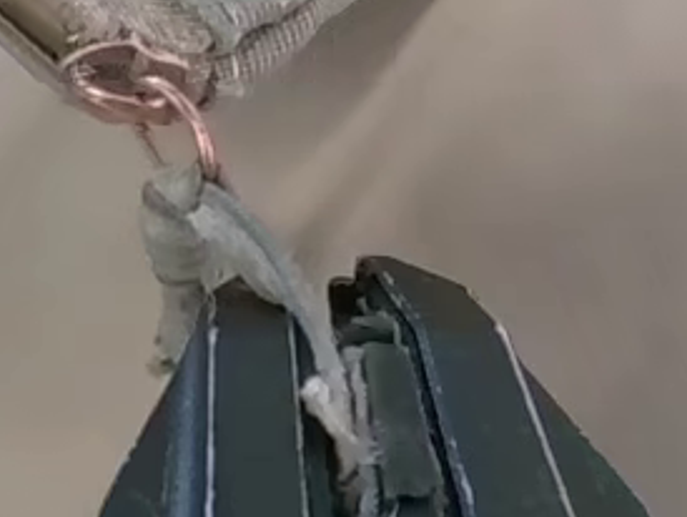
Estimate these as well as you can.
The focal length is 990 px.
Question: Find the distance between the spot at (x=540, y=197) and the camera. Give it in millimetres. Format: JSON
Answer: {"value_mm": 133}

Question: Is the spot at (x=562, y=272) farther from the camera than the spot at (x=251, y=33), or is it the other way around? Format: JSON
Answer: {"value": "spot at (x=562, y=272)"}

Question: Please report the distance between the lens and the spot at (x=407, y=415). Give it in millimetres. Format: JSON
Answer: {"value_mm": 70}

